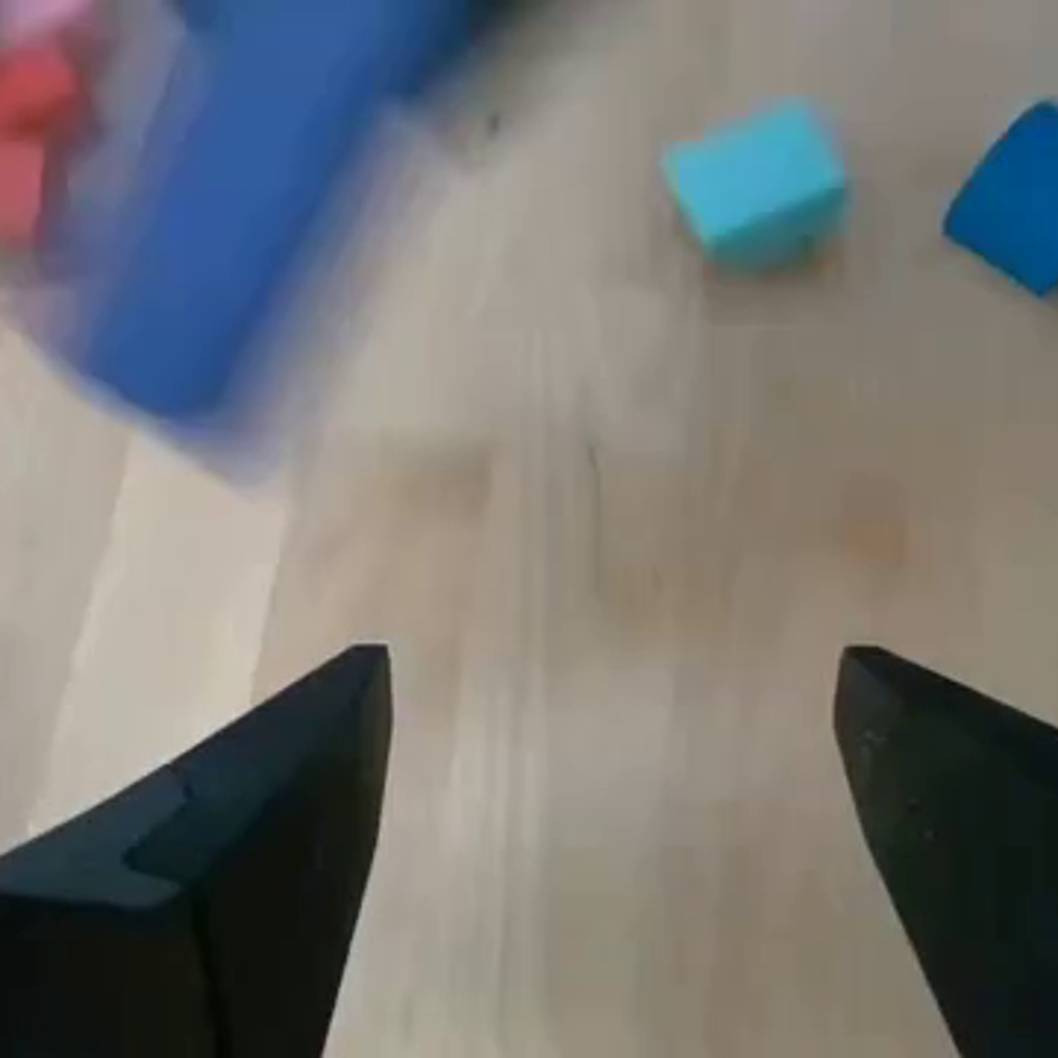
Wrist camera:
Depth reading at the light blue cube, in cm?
About 21.9 cm.
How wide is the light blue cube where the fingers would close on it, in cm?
About 3.6 cm.
